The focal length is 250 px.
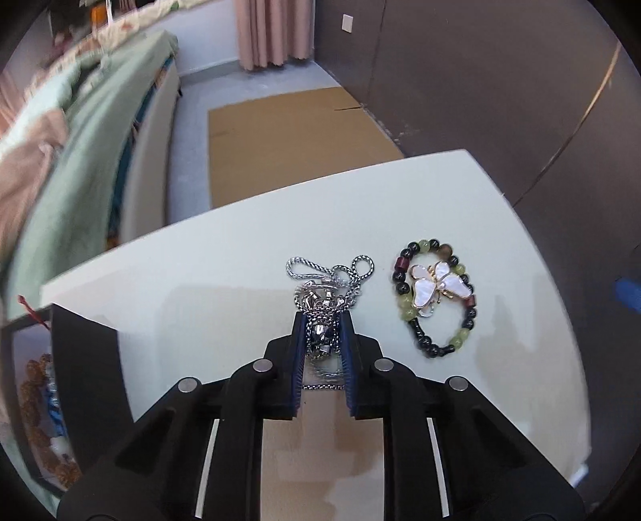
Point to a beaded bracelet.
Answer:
(435, 297)

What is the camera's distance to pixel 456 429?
4.6 cm

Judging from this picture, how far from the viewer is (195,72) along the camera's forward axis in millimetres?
1042

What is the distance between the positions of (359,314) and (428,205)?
0.10m

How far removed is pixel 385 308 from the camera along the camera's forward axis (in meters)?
0.14

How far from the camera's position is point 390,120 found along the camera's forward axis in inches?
32.76

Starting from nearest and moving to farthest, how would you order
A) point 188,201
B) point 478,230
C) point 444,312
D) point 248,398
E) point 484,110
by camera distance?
point 248,398 < point 444,312 < point 478,230 < point 484,110 < point 188,201

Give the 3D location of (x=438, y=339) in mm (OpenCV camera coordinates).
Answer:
(71, 50, 131)

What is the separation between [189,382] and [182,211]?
774mm

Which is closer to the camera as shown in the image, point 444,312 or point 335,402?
point 335,402

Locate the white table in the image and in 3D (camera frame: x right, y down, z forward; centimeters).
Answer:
(200, 289), at (-7.4, 2.0, 14.0)

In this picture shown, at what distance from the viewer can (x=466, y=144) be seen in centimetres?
53.6

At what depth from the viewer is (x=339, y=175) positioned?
0.18 m

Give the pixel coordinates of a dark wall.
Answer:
(501, 80)

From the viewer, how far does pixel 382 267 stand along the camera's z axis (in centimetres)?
15.0

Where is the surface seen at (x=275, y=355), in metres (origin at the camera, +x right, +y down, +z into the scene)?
(-0.017, 0.037, 0.086)

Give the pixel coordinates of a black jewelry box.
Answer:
(52,385)

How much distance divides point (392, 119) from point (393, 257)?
87.8 centimetres

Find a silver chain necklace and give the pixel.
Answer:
(325, 281)

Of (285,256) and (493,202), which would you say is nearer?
(285,256)

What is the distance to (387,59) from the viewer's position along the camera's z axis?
26.36 inches

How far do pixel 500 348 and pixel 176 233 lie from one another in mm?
243
